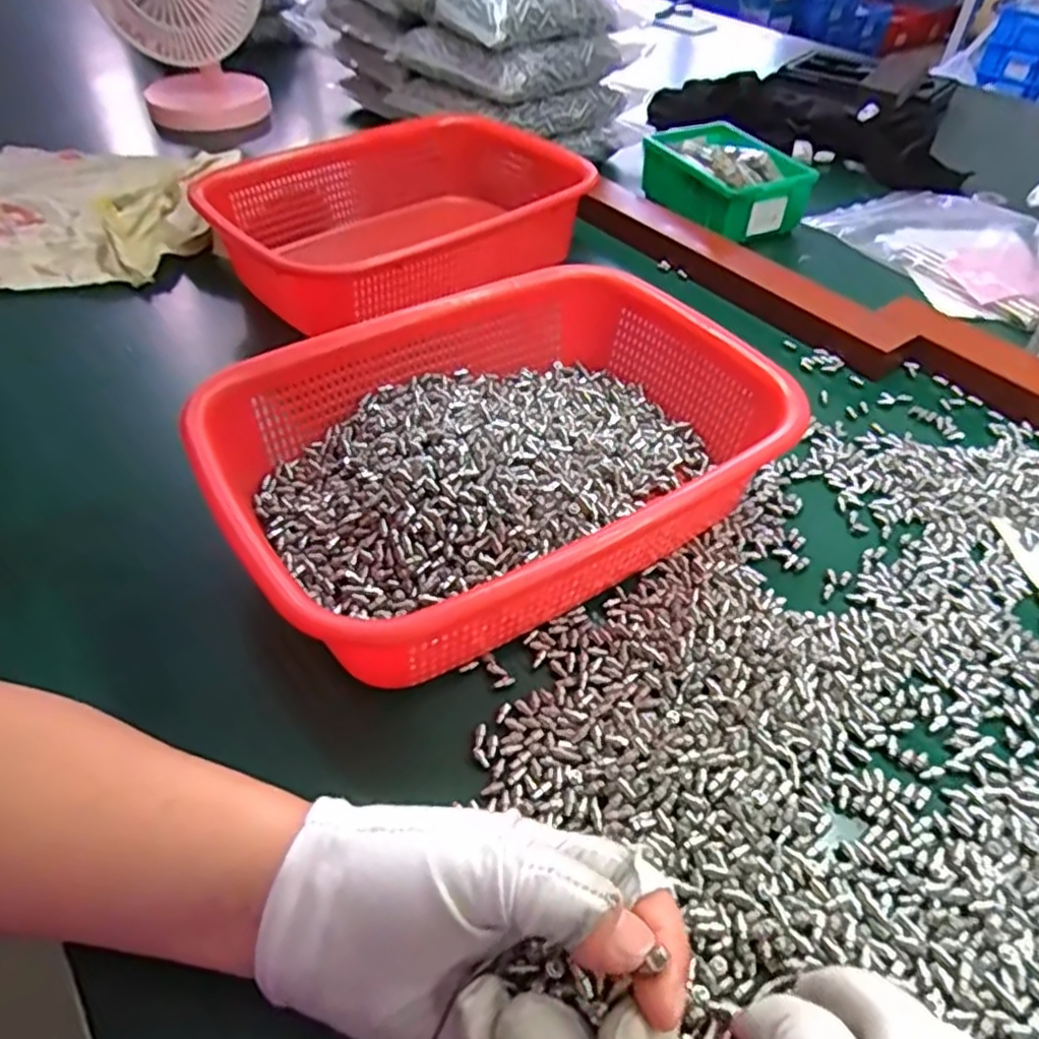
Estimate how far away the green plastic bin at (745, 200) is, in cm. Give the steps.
Edge pixels: (643, 139), (802, 217)
Actual size ≈ 17.0 cm
Apparent size = √((802 - 643)² + (217 - 139)²) = 177 px
Focal length ≈ 720 px
Depth = focal length · actual size / apparent size = 720 · 17.0 / 177 = 69.2 cm
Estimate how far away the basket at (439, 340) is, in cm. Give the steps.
Edge pixels: (275, 612), (771, 359)
Actual size ≈ 30.2 cm
Apparent size = √((771 - 275)² + (612 - 359)²) = 557 px
Depth = focal length · actual size / apparent size = 720 · 30.2 / 557 = 39.0 cm
